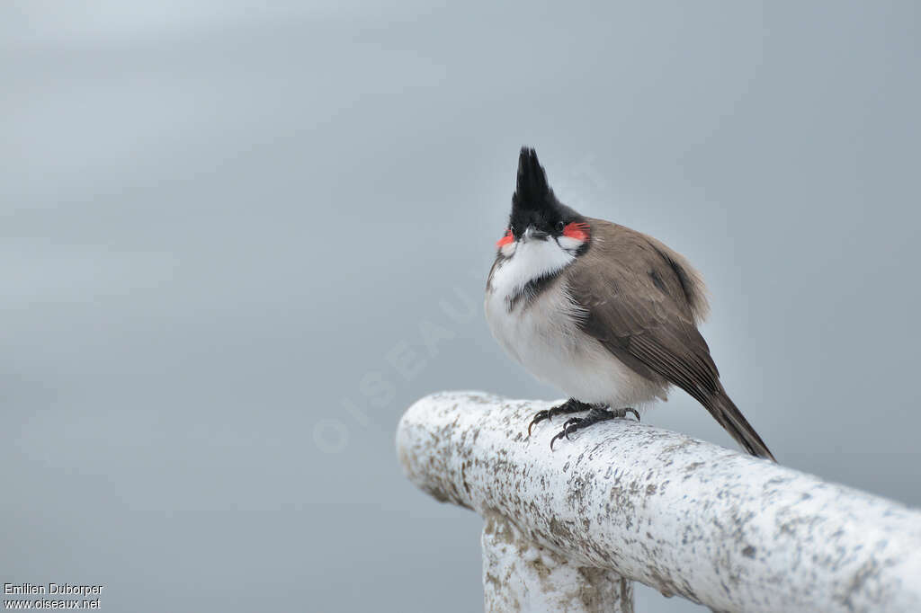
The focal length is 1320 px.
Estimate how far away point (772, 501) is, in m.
0.388
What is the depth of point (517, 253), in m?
0.553
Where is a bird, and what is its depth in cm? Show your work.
Pixel: (601, 313)
Edge pixels: (509, 222), (774, 459)
Size in pixels = sqrt((774 - 509)**2 + (459 - 222)**2) = 356 px
True size ~ 14.8 cm
Distance from the camera = focal length * true size / size in pixels = 1320 * 14.8 / 356 = 54.9 cm
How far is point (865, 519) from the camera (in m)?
0.365
